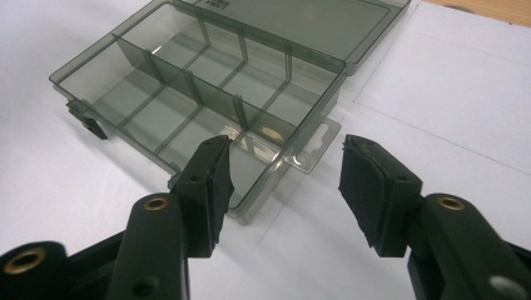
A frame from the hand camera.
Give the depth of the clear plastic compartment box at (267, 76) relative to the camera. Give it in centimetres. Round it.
24 centimeters.
